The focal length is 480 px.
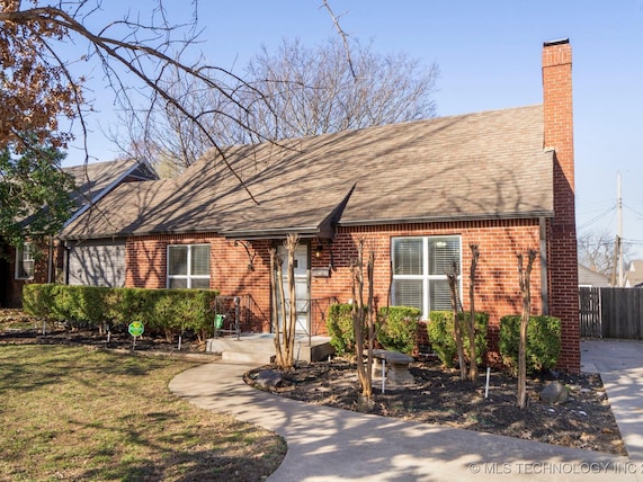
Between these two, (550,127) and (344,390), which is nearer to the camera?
(344,390)

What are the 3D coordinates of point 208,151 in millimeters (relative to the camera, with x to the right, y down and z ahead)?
(-4311, -3426, 18316)

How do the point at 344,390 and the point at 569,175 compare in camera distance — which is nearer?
the point at 344,390

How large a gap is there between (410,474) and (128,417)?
3.57 metres

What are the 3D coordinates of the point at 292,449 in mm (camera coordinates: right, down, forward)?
(-301, 2135, 4914)

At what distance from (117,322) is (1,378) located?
498 centimetres

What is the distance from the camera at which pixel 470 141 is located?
40.3ft

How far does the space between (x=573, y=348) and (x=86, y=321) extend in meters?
12.5

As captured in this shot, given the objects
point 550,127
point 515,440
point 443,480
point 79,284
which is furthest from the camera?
point 79,284

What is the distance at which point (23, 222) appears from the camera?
1705cm

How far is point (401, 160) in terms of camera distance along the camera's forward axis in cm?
1255

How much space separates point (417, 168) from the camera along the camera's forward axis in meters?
11.8

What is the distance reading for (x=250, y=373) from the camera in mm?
8495

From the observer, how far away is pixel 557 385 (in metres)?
7.01

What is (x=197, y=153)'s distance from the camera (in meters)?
29.2

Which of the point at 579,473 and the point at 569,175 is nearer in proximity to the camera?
the point at 579,473

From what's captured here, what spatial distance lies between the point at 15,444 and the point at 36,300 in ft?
35.5

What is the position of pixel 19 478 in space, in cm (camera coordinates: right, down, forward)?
(-267, 210, 421)

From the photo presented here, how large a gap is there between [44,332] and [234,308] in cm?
570

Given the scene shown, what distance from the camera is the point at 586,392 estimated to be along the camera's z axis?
7.63m

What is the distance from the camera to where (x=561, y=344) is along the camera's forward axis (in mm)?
8893

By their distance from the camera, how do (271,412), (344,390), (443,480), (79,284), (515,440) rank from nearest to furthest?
(443,480) → (515,440) → (271,412) → (344,390) → (79,284)

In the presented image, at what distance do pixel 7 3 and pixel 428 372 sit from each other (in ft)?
27.8
